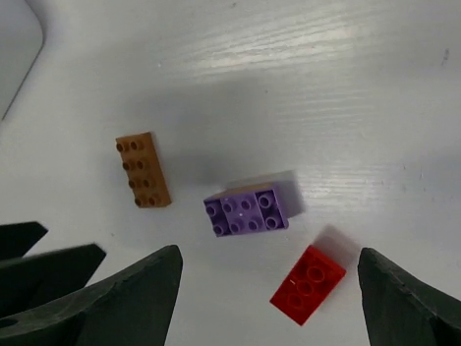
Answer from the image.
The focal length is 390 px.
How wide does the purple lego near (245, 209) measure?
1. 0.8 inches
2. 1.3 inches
2
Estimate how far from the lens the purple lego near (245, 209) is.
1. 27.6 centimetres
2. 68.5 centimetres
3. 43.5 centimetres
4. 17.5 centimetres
1
